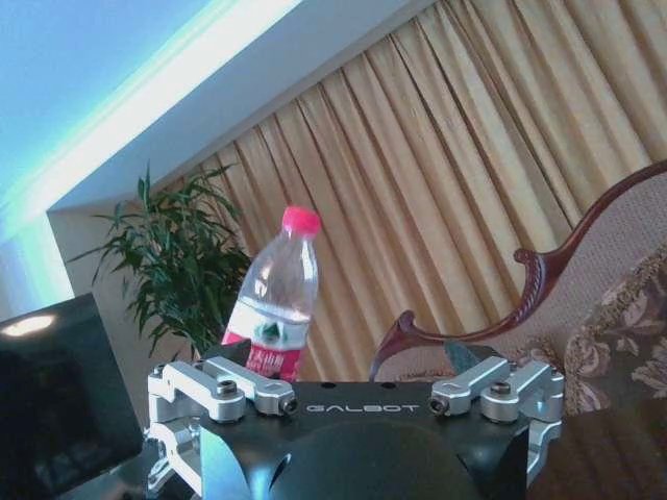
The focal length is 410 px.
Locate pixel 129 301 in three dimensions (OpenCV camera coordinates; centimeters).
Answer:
(-132.8, 32.6, 269.9)

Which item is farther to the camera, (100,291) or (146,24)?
(100,291)

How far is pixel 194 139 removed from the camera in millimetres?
2482

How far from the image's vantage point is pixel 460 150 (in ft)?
7.19

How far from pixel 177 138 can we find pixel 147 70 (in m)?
0.43

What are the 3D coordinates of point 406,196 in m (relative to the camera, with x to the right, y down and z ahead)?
(0.448, -0.326, 2.358)

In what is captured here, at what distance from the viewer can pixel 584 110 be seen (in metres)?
1.99

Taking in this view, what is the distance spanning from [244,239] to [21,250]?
1457 millimetres

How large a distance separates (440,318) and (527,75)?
136.2 centimetres

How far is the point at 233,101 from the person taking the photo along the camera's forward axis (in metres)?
2.26

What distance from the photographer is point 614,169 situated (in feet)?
6.42

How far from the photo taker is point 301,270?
335 mm

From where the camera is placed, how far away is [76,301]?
7.498 feet

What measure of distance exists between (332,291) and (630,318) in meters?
1.64

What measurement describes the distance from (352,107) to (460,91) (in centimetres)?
62.8

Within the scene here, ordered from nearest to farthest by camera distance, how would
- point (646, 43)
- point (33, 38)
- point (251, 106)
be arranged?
point (33, 38), point (646, 43), point (251, 106)

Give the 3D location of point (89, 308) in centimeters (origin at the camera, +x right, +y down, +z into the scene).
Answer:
(-136.5, 32.0, 229.9)

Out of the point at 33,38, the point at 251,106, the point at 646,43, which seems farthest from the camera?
the point at 251,106

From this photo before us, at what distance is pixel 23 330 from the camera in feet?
7.13

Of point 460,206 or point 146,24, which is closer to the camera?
point 146,24

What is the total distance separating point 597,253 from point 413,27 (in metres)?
1.57

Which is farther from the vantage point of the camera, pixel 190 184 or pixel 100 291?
pixel 100 291

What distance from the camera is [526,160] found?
205.7 centimetres
